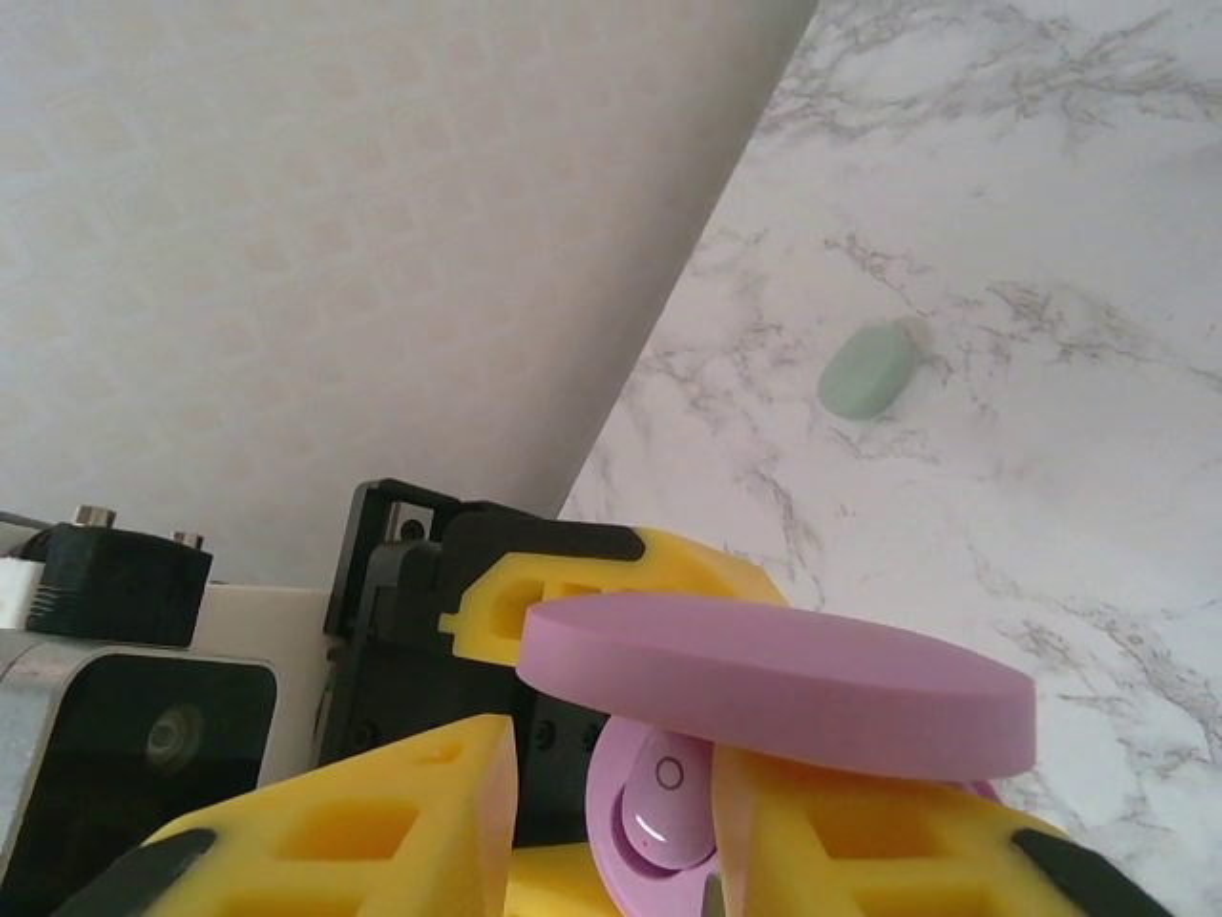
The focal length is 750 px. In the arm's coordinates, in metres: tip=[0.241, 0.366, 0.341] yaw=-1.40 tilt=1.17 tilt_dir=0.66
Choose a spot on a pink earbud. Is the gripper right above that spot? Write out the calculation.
Pink earbud: at (669, 791)
Going straight down, the gripper lands at: (714, 752)
Error right in the image ≈ -0.009 m
Error up in the image ≈ -0.005 m
Image right, in the arm's axes = (cos(yaw), sin(yaw)) = (cos(-1.40), sin(-1.40)) = (0.170, -0.985)
Image up, in the arm's axes = (-sin(yaw), cos(yaw)) = (0.985, 0.170)
Move = error right × image right + error up × image up = -0.009 × (0.170, -0.985) + (-0.005) × (0.985, 0.170) = (-0.006, 0.008) m
Target = tip + move = (0.241, 0.366) + (-0.006, 0.008) = (0.235, 0.374) m
Length of the move = √((-0.006)² + 0.008²) = 0.010 m
Lined up (within 0.02 m)? 0.010 < 0.02, so yes
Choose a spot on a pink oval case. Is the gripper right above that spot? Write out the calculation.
Pink oval case: at (774, 679)
Going straight down, the gripper lands at: (714, 752)
Error right in the image ≈ 0.031 m
Error up in the image ≈ 0.002 m
Image right, in the arm's axes = (cos(yaw), sin(yaw)) = (cos(-1.40), sin(-1.40)) = (0.170, -0.985)
Image up, in the arm's axes = (-sin(yaw), cos(yaw)) = (0.985, 0.170)
Move = error right × image right + error up × image up = 0.031 × (0.170, -0.985) + 0.002 × (0.985, 0.170) = (0.007, -0.030) m
Target = tip + move = (0.241, 0.366) + (0.007, -0.030) = (0.248, 0.336) m
Length of the move = √(0.007² + (-0.030)²) = 0.031 m
Lined up (within 0.02 m)? 0.031 ≥ 0.02, so no
